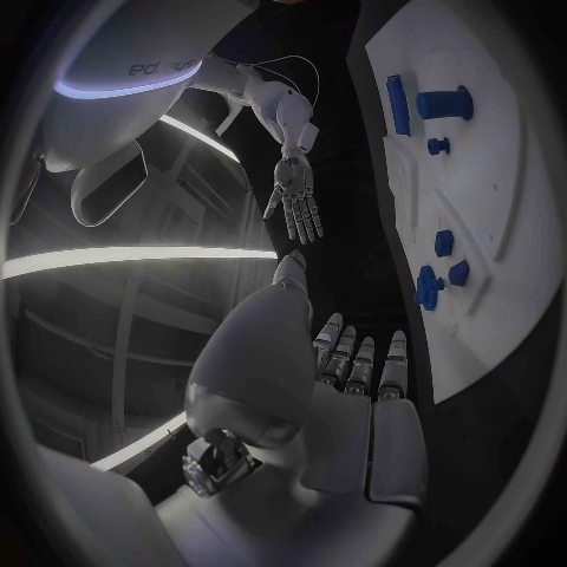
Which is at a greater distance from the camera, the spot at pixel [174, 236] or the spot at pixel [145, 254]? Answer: The spot at pixel [174, 236].
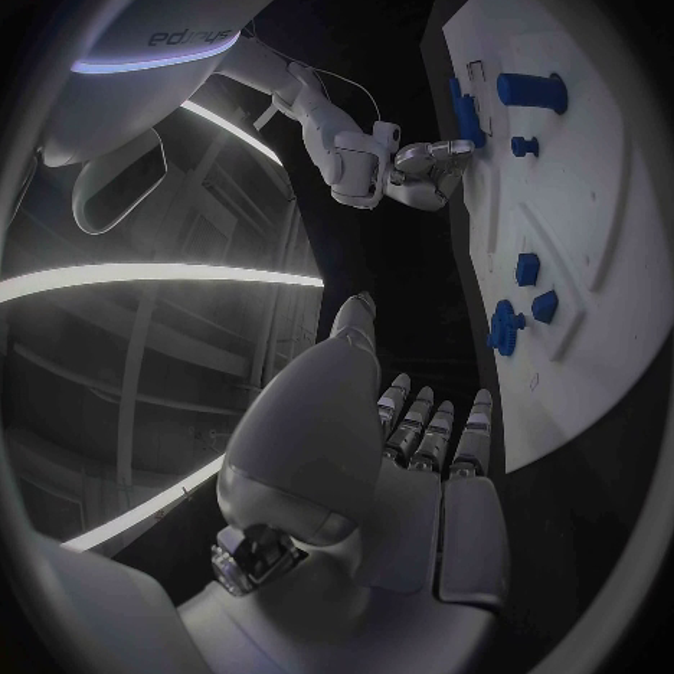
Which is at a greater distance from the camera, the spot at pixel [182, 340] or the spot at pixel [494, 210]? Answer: The spot at pixel [182, 340].
